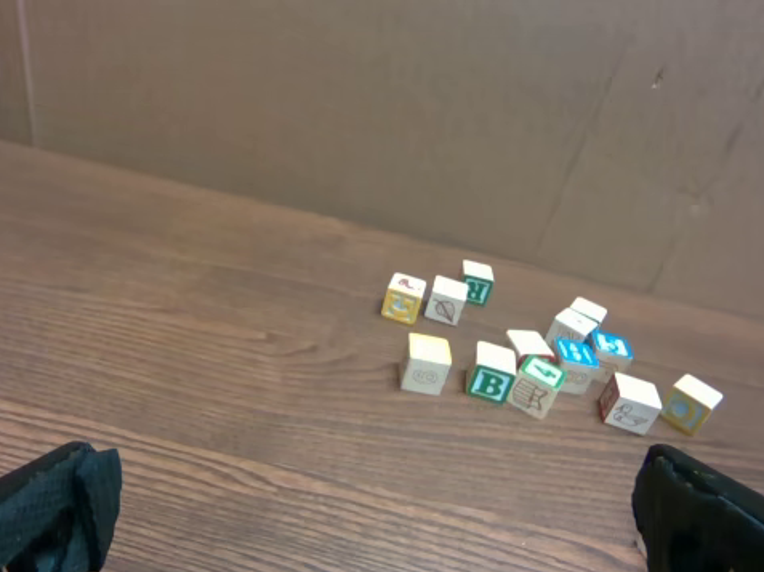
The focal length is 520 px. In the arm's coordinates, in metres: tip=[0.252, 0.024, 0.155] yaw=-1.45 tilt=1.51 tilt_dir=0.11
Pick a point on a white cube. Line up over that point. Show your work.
White cube: at (631, 401)
Where the gripper would land: below the picture
Error right in the picture ≈ 0.234 m
Error up in the picture ≈ 0.224 m
Picture right, in the arm's axes = (cos(yaw), sin(yaw)) = (cos(-1.45), sin(-1.45)) = (0.121, -0.993)
Picture up, in the arm's axes = (-sin(yaw), cos(yaw)) = (0.993, 0.121)
Move = error right × picture right + error up × picture up = 0.234 × (0.121, -0.993) + 0.224 × (0.993, 0.121) = (0.251, -0.205) m
Goal = tip + move = (0.252, 0.024) + (0.251, -0.205) = (0.503, -0.181) m
Length of the move = √(0.251² + (-0.205)²) = 0.324 m
Lined up already (within 0.02 m)? 0.324 ≥ 0.02, so no
